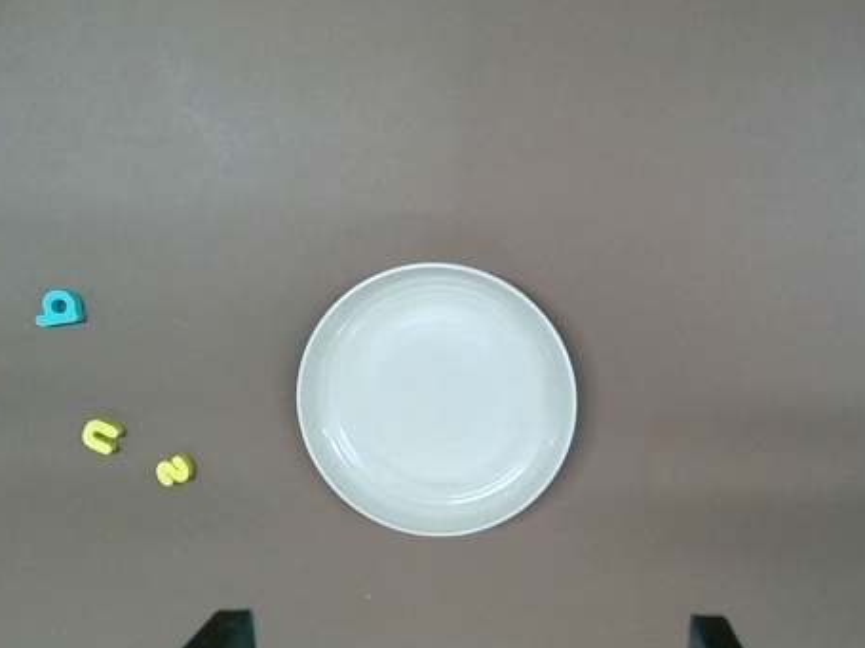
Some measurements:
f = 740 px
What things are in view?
A plate, three small letter shapes and two dark gripper tips
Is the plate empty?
Yes, it's empty
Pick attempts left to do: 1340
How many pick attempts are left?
1340 pick attempts
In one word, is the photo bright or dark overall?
Bright
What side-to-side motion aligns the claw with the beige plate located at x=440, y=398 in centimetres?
5.0 centimetres to the left
